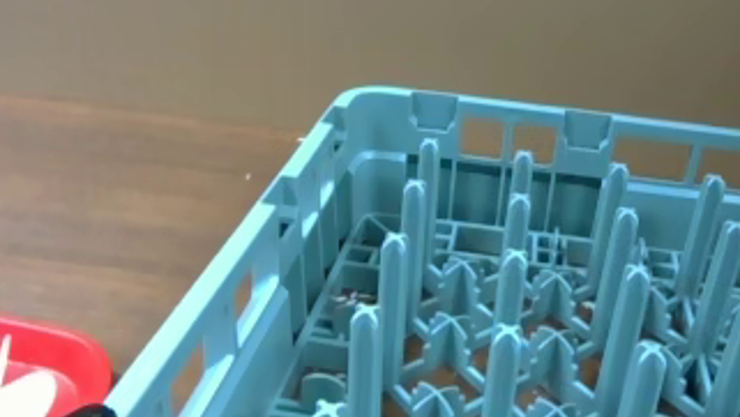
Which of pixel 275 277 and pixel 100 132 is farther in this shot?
pixel 100 132

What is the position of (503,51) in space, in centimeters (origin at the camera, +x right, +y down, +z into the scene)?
(10.6, -12.4, 57.7)

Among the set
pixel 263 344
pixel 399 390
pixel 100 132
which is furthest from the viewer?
pixel 100 132

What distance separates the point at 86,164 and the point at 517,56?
0.334 metres

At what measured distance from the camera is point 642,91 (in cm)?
56.4

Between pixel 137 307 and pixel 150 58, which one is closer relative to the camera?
pixel 137 307

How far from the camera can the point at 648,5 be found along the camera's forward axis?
53.2 cm

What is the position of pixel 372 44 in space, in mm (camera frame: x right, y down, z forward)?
(4, -131, 600)

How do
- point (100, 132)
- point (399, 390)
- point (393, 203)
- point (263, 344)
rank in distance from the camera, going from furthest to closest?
1. point (100, 132)
2. point (393, 203)
3. point (399, 390)
4. point (263, 344)

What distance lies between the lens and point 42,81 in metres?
0.690

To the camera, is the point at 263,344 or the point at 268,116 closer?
the point at 263,344

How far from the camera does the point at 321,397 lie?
0.356 meters

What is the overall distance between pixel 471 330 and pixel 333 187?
10.9cm

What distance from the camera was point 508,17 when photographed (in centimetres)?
56.3

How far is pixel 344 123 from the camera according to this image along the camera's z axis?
17.32 inches

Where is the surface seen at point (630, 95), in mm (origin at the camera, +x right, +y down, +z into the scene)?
(207, -89, 567)

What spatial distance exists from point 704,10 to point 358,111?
27.9 cm

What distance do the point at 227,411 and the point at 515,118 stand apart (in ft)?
0.810

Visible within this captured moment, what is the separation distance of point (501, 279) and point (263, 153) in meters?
0.285

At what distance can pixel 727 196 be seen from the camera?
0.438m

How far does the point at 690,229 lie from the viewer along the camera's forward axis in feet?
1.398

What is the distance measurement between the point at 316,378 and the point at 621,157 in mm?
236

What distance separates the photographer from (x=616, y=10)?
0.539m
